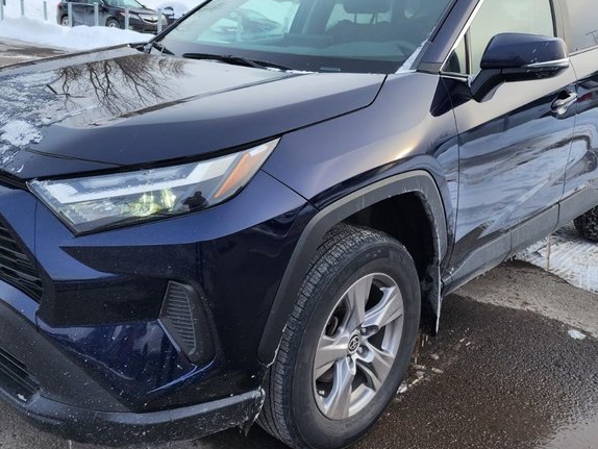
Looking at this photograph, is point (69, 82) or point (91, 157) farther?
point (69, 82)

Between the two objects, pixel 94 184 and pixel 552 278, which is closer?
pixel 94 184

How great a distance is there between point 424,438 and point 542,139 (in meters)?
1.41

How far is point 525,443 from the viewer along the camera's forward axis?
2.54 metres

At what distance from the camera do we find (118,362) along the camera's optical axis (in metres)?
1.76

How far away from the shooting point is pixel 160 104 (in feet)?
6.70

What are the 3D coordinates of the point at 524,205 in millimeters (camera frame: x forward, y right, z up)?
(3054, 1012, 89)

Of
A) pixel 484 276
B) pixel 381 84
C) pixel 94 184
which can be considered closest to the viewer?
pixel 94 184

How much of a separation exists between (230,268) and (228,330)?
178 millimetres

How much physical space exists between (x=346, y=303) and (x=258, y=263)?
489mm

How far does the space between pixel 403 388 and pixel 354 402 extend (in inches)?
19.3

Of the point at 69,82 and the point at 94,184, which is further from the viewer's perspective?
the point at 69,82

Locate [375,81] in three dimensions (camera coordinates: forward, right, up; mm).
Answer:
(2285, 264, 495)

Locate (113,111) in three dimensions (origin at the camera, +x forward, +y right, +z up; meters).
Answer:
(1.99, -0.57, 0.34)

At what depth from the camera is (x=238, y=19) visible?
3238 millimetres

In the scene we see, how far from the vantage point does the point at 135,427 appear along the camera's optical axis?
1.80 m

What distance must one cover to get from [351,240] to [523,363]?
140 centimetres

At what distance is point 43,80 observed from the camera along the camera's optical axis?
242 cm

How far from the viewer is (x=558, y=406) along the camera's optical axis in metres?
2.78

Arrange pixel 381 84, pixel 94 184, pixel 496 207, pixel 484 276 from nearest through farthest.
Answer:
pixel 94 184 → pixel 381 84 → pixel 496 207 → pixel 484 276

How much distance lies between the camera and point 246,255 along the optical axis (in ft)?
5.86

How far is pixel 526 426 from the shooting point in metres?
2.64

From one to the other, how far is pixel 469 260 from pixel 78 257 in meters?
1.66
